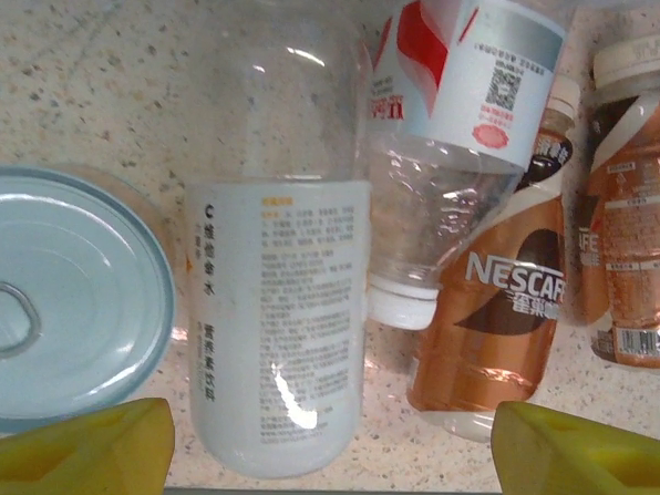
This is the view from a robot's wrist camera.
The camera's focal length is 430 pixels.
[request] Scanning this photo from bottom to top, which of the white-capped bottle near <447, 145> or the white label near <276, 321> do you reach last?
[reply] The white-capped bottle
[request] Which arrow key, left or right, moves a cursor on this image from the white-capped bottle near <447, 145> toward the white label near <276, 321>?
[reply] Left
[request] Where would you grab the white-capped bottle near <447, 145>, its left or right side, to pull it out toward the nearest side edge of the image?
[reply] Right
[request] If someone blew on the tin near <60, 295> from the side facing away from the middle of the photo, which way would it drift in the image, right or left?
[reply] Right
